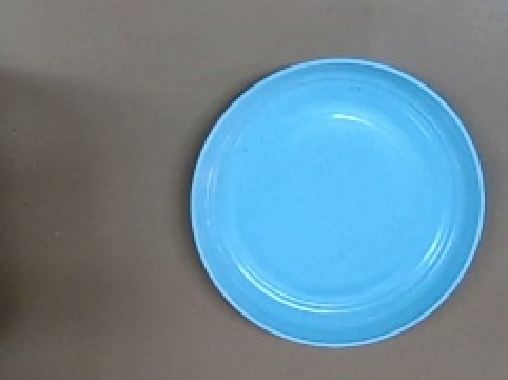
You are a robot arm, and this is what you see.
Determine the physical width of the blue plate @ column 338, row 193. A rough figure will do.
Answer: 20 centimeters
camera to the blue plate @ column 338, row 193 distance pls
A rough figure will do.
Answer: 56 centimeters
